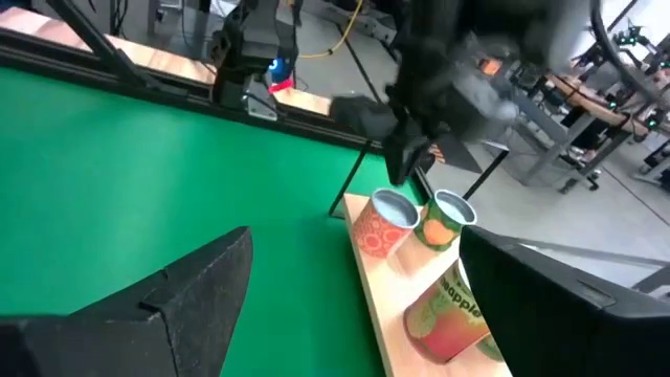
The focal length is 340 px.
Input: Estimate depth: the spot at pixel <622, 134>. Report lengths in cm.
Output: That's 295.3 centimetres.
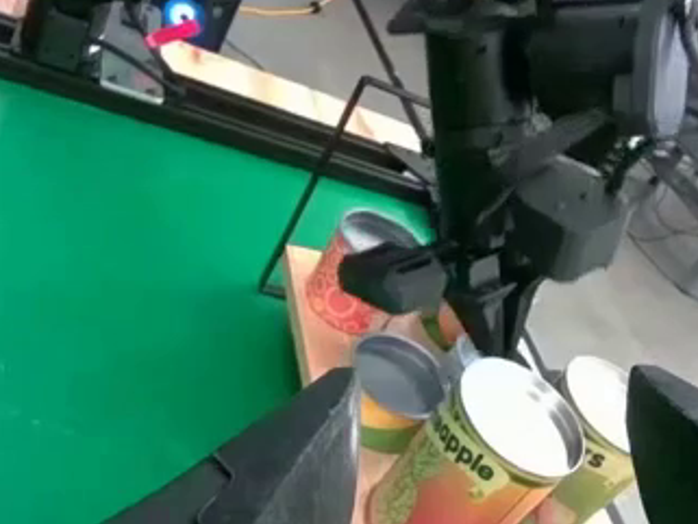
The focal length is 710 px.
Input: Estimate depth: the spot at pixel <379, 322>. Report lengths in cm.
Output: That's 46.7 centimetres.
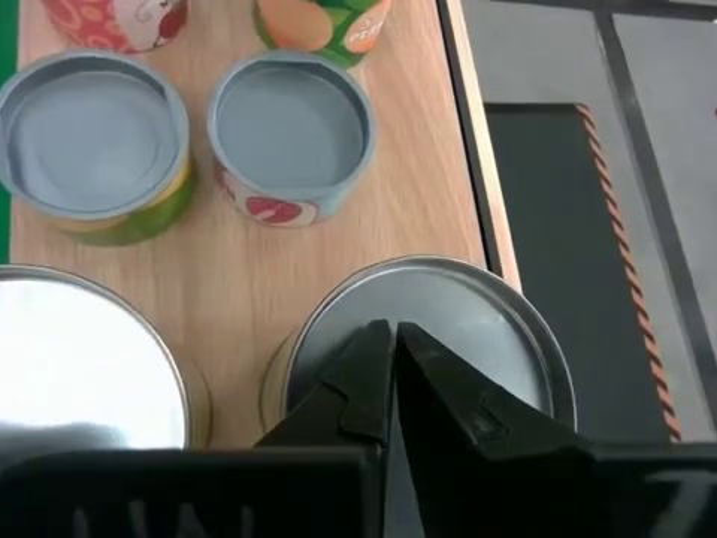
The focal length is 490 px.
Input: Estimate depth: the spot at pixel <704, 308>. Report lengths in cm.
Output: That's 135.6 centimetres.
